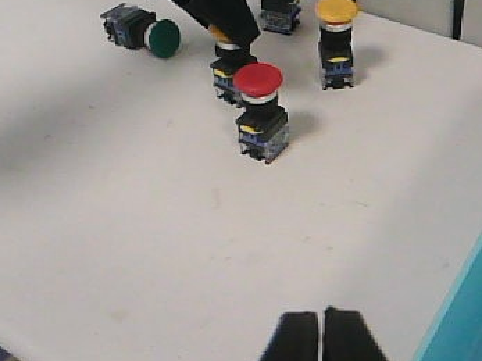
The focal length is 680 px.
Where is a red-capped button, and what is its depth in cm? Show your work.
Position in the image: (259, 79)
Edges: (234, 79), (282, 79)
Apparent size = 282 - 234 = 48 px
Real size ≈ 3.8 cm
Depth = focal length × real size / apparent size = 680 × 3.8 / 48 = 53.8 cm
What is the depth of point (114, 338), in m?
0.463
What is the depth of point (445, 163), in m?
0.580
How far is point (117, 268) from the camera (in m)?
0.505
